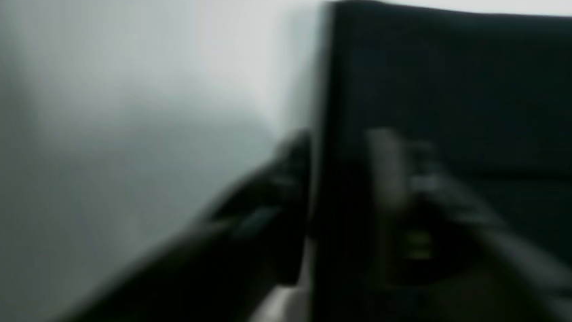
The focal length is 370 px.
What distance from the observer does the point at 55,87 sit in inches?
9.43

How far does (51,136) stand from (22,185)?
3.5cm

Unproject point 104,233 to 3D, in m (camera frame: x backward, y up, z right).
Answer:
(-0.223, -0.040, -0.098)

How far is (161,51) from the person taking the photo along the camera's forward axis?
215mm

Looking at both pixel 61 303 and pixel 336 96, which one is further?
pixel 61 303

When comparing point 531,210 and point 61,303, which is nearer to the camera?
point 531,210

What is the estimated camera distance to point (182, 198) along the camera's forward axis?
20.7cm

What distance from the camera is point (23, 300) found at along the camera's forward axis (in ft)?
0.789

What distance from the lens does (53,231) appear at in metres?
0.236

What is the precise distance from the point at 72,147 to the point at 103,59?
5.4 cm

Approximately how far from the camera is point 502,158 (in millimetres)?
137

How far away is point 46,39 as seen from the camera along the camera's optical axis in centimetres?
24.3

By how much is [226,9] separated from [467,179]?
0.150 meters

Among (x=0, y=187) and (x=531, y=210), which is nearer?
(x=531, y=210)

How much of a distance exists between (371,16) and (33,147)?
21.1 cm

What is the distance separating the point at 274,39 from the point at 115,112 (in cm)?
10.0

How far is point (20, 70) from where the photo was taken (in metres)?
0.249

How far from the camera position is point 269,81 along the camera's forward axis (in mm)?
192

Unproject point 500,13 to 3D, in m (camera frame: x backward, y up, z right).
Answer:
(-0.144, 0.064, 0.092)

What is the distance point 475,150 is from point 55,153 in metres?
0.229

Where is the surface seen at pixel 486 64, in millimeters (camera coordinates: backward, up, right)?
(-140, 40, 82)
